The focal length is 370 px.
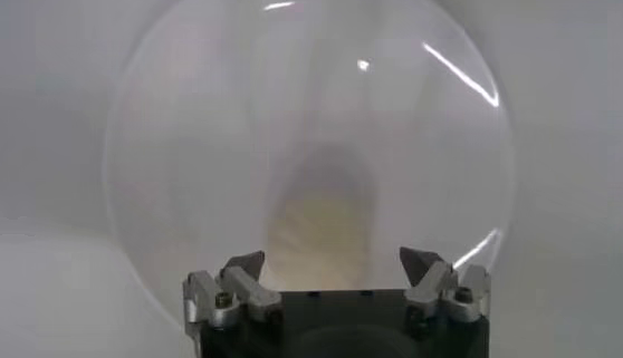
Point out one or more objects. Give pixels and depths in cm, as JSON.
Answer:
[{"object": "bun", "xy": [319, 223], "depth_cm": 30.0}]

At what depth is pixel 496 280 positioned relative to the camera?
0.312m

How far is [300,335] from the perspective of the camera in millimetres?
134

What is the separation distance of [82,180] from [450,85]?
0.307m

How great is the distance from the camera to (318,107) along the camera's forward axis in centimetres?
30.7

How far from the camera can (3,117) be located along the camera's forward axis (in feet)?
0.945

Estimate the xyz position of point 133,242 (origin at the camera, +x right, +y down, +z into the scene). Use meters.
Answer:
(-0.131, 0.047, 0.275)

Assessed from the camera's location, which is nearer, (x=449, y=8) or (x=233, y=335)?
(x=233, y=335)

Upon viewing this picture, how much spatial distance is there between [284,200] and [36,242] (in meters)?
0.189

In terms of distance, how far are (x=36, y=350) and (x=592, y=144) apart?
0.494 metres

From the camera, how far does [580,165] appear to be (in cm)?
32.9

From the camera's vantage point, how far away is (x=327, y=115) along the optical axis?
30.8 cm

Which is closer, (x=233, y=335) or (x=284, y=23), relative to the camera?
(x=233, y=335)

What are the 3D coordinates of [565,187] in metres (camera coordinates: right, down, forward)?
(0.232, 0.008, 0.326)

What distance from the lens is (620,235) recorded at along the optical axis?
1.071 ft

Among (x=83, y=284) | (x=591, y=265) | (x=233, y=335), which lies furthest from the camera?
(x=591, y=265)

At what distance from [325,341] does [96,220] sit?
0.769ft

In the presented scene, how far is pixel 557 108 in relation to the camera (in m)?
0.332
